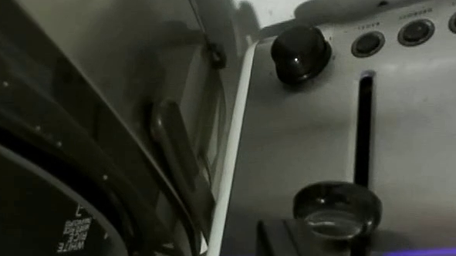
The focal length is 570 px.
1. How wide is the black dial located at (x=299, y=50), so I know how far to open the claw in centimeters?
2.7 cm
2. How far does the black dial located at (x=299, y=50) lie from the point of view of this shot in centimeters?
28.3 cm
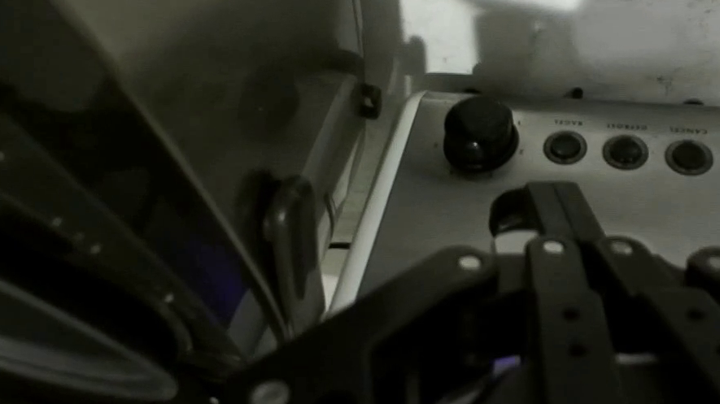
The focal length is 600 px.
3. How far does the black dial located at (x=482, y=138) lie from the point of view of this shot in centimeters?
22.7 cm
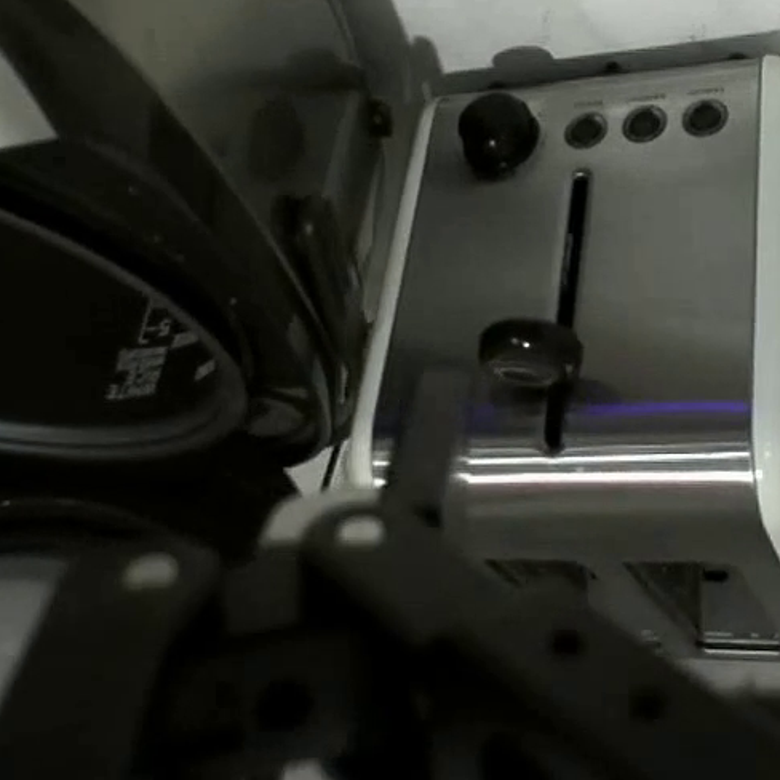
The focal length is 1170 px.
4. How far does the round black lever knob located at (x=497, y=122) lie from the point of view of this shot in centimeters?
42.8 cm
